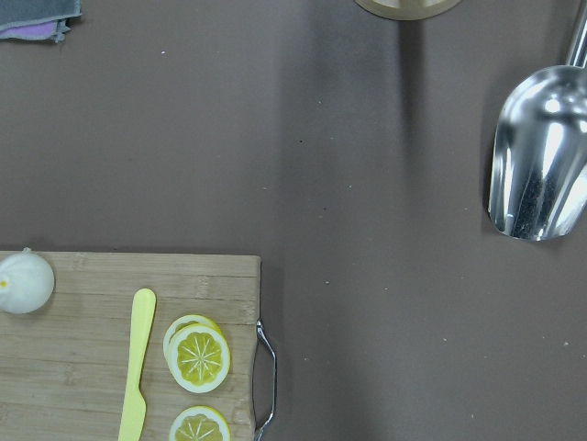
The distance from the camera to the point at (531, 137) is 14 inches.
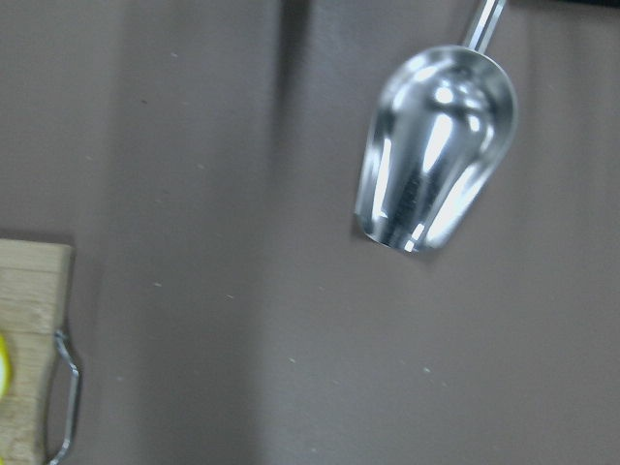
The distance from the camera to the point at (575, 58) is 14 inches.
